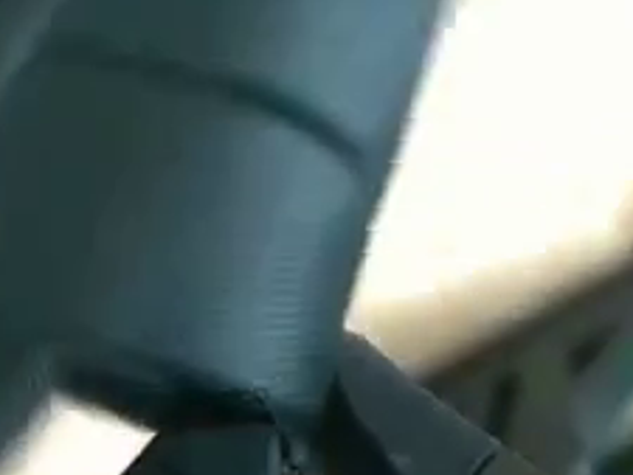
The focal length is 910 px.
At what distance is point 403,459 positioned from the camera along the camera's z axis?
0.245 ft

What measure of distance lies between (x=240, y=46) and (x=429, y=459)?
6.3 cm

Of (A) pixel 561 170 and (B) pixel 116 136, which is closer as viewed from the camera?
(B) pixel 116 136

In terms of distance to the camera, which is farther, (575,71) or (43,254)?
(575,71)

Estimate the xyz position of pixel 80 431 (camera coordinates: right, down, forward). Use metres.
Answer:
(-0.053, 0.044, 0.203)

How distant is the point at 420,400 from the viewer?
8.7 cm

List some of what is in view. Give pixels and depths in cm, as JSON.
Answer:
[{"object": "black slide", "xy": [173, 195], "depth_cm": 10.8}]

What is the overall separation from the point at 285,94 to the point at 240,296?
0.093ft

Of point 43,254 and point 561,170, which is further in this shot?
point 561,170

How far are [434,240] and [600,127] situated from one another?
0.180 feet

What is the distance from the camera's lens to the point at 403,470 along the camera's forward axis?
0.073m

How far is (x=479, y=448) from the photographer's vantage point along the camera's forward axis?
0.077 m

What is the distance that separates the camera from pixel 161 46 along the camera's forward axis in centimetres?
11.9

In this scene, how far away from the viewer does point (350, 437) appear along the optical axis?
0.085 meters

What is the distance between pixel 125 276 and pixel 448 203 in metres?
0.137

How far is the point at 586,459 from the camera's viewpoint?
0.717ft

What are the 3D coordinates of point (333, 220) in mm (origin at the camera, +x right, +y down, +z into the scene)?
(2, -2, 113)

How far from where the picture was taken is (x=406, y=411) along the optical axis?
0.274 ft
